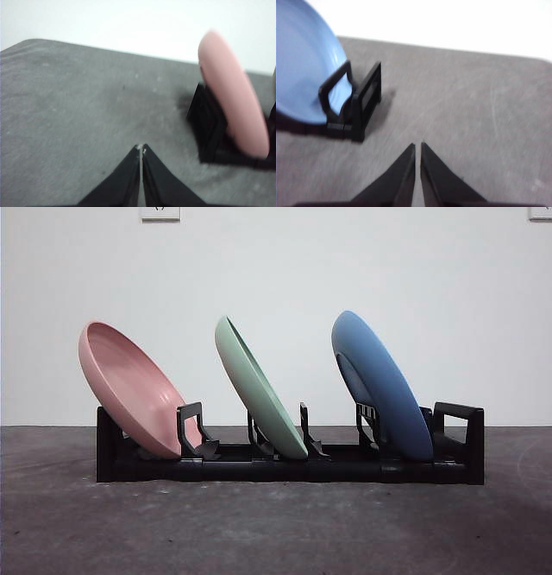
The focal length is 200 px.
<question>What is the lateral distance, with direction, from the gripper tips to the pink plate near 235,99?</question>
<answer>Measured left/right from the fingertips, the pink plate near 235,99 sits 4.1 inches to the right.</answer>
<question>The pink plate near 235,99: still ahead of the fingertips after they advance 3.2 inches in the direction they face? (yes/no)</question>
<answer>yes</answer>
